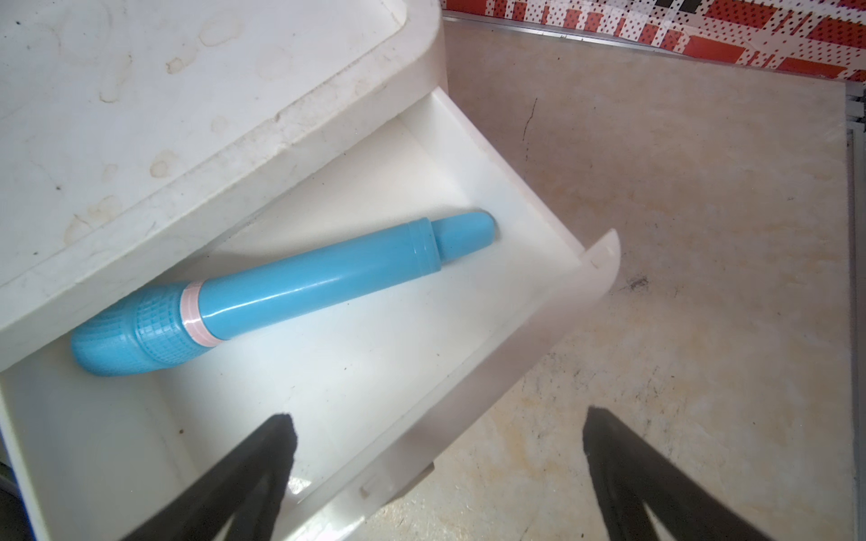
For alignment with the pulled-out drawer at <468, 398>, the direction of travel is right.
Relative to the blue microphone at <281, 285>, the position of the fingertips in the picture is lower.
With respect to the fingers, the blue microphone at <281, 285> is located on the left.
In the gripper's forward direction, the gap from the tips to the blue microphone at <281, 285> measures 3 inches.
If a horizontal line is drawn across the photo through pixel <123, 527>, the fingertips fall above it.
